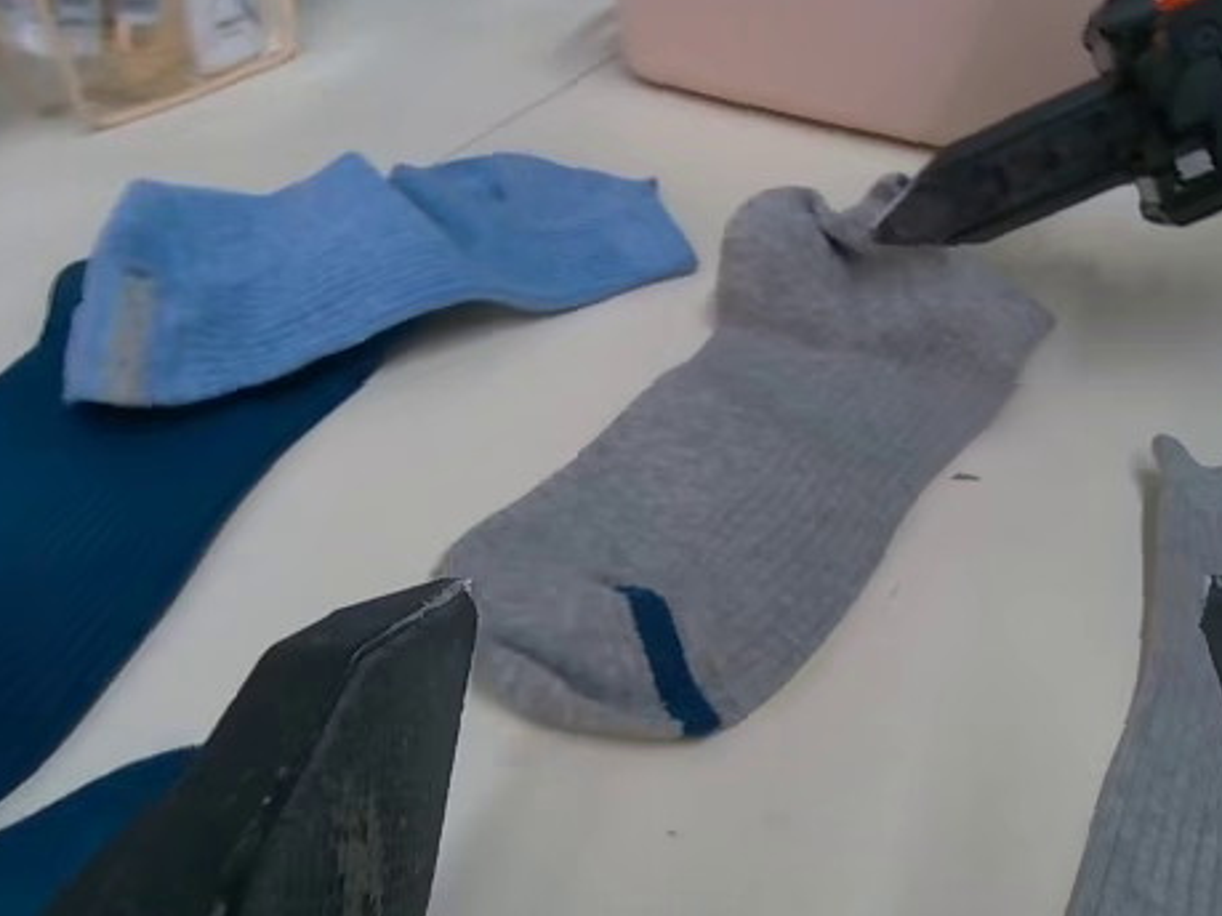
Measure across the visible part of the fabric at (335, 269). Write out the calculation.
True size ≈ 16.5 cm
Edge pixels: (82, 302), (674, 227)
Size in the image = √((674 − 82)² + (302 − 227)²) = 597 px
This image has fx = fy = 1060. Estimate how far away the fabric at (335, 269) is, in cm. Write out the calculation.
Depth = focal length × true size ÷ size in the image = 1060 × 16.5 ÷ 597 = 29.3 cm
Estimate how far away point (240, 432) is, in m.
0.255
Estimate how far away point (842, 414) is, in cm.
27.2
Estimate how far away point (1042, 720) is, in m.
0.206
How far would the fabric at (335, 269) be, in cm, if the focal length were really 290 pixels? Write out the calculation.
Depth = focal length × true size ÷ size in the image = 290 × 16.5 ÷ 597 = 8.0 cm
